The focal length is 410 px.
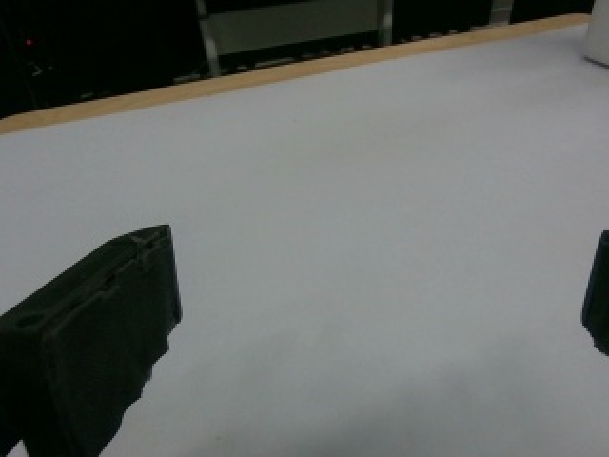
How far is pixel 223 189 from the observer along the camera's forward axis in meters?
0.272

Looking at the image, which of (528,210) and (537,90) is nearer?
(528,210)

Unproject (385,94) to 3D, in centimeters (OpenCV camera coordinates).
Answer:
(7.4, -12.2, 37.1)

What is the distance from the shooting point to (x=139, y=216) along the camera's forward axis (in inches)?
10.14

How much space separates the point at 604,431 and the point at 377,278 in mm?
107

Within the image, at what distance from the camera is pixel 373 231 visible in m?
0.230

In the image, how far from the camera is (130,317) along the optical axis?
2.93 inches

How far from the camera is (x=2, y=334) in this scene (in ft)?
0.189

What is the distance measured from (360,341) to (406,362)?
0.83 inches

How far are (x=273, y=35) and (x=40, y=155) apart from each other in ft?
4.999

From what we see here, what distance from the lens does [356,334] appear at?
0.179 meters

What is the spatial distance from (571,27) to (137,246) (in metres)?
0.610

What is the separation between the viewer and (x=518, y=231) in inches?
8.64

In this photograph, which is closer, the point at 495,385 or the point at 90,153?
the point at 495,385

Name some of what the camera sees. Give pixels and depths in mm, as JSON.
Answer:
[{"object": "white tabletop", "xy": [349, 181], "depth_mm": 268}]

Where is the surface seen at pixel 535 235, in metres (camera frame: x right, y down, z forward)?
(0.127, 0.004, 0.216)

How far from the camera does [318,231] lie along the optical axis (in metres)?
0.233

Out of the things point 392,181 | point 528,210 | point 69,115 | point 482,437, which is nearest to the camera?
point 482,437
